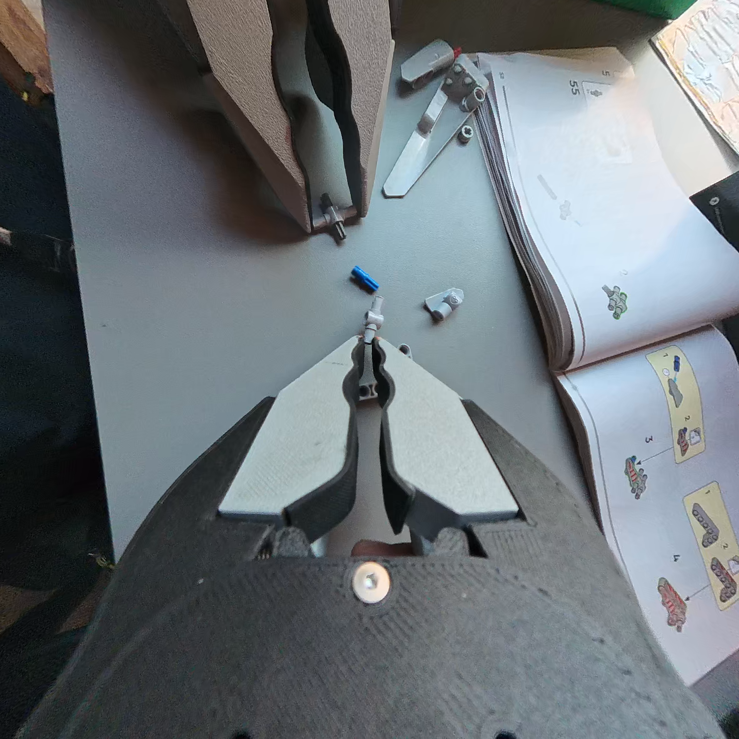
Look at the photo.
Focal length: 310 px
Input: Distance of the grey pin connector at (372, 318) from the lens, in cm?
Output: Maybe 14.9 cm.
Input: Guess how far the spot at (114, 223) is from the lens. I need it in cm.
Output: Close to 14.0 cm.
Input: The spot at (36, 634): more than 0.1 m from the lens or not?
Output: yes
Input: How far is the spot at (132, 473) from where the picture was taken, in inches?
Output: Its depth is about 5.3 in.
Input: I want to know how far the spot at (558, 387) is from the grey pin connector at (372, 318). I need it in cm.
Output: Around 11.6 cm, point to point.
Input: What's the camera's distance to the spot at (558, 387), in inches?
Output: 7.0 in.
